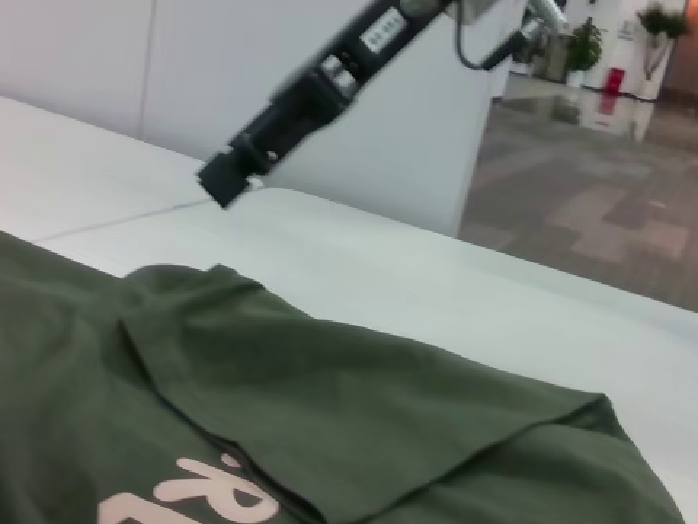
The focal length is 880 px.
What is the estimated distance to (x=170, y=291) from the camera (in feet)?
1.599

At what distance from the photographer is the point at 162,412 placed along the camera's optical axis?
0.429m

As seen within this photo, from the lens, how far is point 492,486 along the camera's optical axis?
1.379ft

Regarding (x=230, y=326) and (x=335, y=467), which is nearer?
(x=335, y=467)

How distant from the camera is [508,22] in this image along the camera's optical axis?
858 millimetres

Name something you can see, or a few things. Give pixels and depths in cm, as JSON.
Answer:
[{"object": "table", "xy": [525, 319], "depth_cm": 68.4}, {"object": "shirt", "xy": [18, 406], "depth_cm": 38.9}]

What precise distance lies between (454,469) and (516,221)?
3817 millimetres

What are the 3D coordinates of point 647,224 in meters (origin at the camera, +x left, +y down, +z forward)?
(-1.501, -0.186, 4.527)

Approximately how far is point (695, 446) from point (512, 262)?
0.332 m

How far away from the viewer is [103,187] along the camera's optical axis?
2.622 feet

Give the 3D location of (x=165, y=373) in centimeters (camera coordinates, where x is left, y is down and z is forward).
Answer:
(9.4, 5.7, 44.9)

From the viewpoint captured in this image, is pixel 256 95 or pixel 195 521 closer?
pixel 195 521

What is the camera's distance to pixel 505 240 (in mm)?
3771

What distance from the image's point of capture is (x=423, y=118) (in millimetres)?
908

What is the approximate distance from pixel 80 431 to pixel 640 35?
656.8 centimetres

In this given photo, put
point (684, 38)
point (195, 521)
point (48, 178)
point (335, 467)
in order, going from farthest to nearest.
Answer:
1. point (684, 38)
2. point (48, 178)
3. point (335, 467)
4. point (195, 521)

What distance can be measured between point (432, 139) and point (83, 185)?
0.349 m

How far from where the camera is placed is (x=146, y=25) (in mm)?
1002
